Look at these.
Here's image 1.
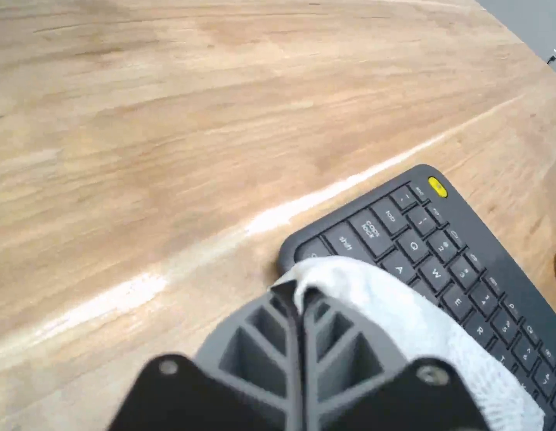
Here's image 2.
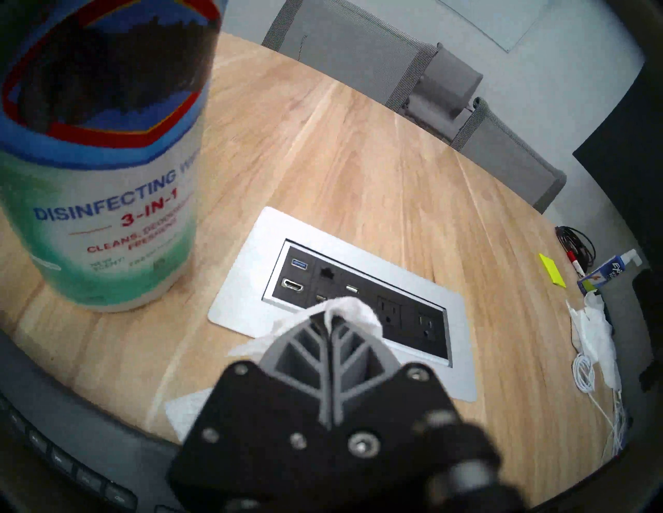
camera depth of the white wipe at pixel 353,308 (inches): 4.7
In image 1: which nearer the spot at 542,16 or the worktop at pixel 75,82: worktop at pixel 75,82
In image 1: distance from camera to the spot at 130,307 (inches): 5.7
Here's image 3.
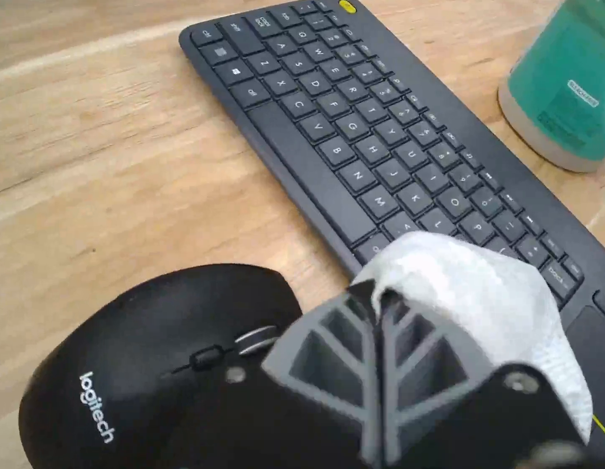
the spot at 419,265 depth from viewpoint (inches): 5.0
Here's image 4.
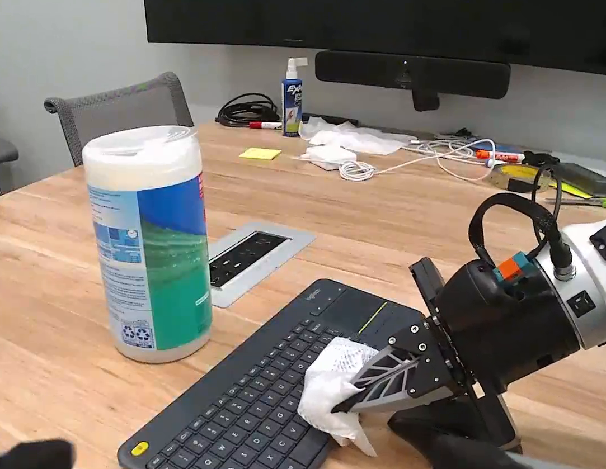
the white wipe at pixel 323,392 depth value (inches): 16.2
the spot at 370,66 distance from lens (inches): 52.5
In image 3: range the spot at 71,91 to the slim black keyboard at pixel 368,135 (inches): 6.3
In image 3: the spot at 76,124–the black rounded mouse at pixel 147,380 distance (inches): 5.6
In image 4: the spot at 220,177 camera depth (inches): 42.9
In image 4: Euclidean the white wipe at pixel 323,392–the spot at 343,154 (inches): 32.5
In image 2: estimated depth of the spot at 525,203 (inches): 28.1
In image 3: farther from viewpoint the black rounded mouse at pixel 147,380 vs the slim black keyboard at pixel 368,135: slim black keyboard
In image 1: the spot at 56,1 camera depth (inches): 8.4
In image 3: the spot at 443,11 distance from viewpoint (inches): 13.6
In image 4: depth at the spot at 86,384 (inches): 19.4
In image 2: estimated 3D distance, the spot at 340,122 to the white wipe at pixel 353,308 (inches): 15.6
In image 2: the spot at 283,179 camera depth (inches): 10.8
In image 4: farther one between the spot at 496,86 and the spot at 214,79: spot at 214,79
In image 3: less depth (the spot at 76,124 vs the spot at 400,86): spot at 76,124
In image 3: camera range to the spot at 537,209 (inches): 8.4
